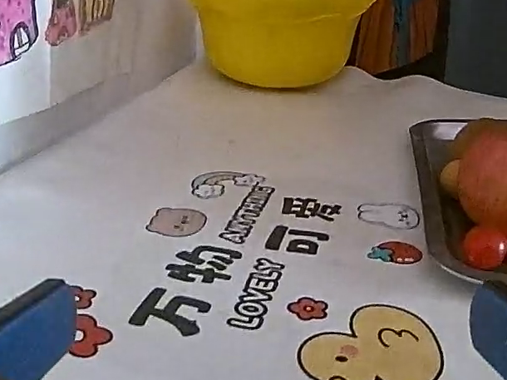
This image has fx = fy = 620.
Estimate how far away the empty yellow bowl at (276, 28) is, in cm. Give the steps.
Physical size ≈ 17.2 cm
Opposite edges: (200, 27), (356, 33)
Size in pixels = sqrt((356 - 200)^2 + (33 - 27)^2) = 156 px
Depth = focal length * physical size / size in pixels = 620 * 17.2 / 156 = 68.4 cm
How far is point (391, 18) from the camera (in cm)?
129.1
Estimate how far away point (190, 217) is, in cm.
36.7
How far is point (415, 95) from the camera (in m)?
0.71
